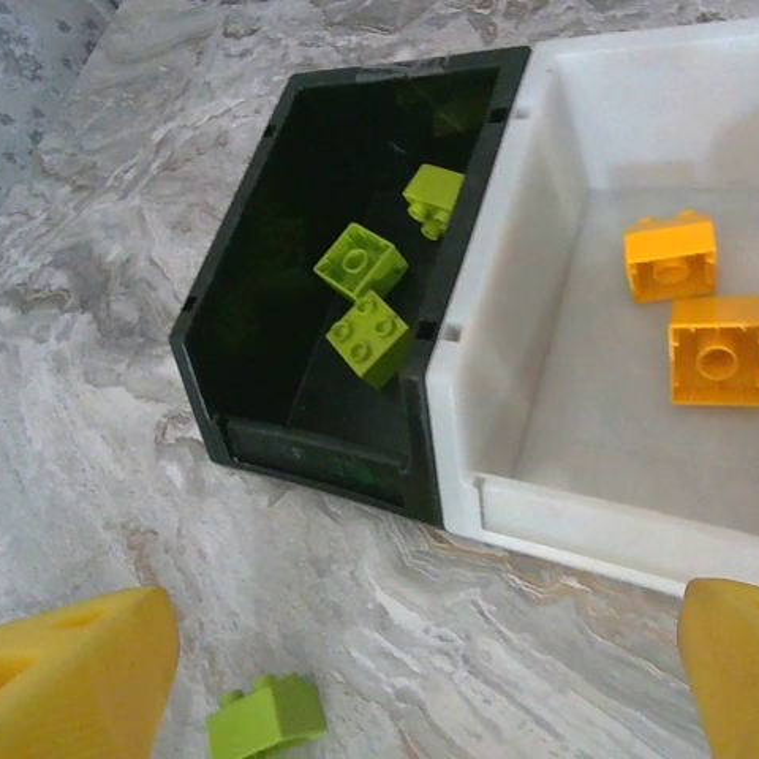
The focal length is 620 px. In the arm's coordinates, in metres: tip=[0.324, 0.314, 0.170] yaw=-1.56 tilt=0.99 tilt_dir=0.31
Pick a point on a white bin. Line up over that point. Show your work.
White bin: at (625, 539)
Where the gripper would land: (606, 661)
Offset right in the image ≈ 0.018 m
Offset up in the image ≈ 0.032 m
Image right, in the arm's axes = (cos(yaw), sin(yaw)) = (cos(-1.56), sin(-1.56)) = (0.011, -1.000)
Image up, in the arm's axes = (-sin(yaw), cos(yaw)) = (1.000, 0.011)
Move = offset right * image right + offset up * image up = 0.018 * (0.011, -1.000) + 0.032 * (1.000, 0.011) = (0.032, -0.018) m
Target = tip + move = (0.324, 0.314) + (0.032, -0.018) = (0.356, 0.296) m
Length of the move = sqrt(0.032^2 + (-0.018)^2) = 0.037 m
Lined up to begin with (within 0.02 m)? 0.037 >= 0.02, so no
